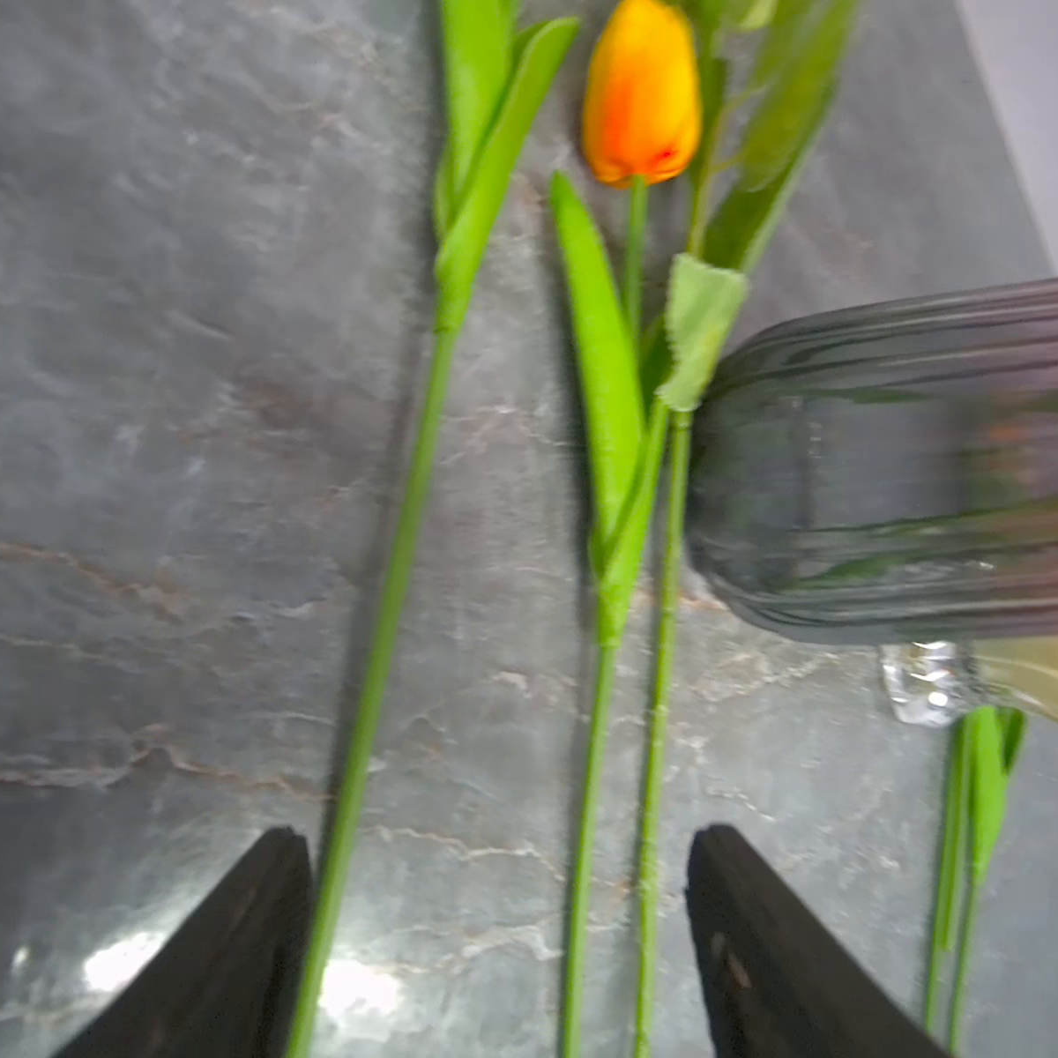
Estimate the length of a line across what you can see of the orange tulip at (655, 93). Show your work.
True size: about 3.0 cm
Opposite edges: (586, 93), (699, 93)
Apparent size = 699 - 586 = 113 px
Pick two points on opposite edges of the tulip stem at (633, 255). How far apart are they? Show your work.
True size: about 4.4 cm
Opposite edges: (630, 335), (638, 173)
Apparent size = sqrt((638 - 630)^2 + (335 - 173)^2) = 162 px
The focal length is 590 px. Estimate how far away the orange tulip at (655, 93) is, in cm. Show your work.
Distance = focal length * true size / apparent size = 590 * 3.0 / 113 = 15.7 cm
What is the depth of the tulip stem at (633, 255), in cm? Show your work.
Distance = focal length * true size / apparent size = 590 * 4.4 / 162 = 16.0 cm
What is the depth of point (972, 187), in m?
0.408
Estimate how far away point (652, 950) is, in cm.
18.7
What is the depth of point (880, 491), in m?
0.159
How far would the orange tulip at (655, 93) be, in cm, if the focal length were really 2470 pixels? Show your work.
Distance = focal length * true size / apparent size = 2470 * 3.0 / 113 = 65.6 cm
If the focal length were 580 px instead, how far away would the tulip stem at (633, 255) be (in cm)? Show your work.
Distance = focal length * true size / apparent size = 580 * 4.4 / 162 = 15.8 cm
